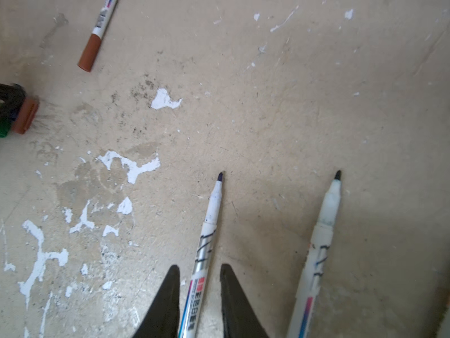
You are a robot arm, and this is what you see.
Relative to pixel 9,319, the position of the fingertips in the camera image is higher.
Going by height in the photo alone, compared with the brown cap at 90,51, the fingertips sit lower.
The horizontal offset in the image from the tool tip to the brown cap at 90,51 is 12.0 centimetres left.
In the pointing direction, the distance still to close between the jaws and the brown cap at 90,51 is 18.9 centimetres.
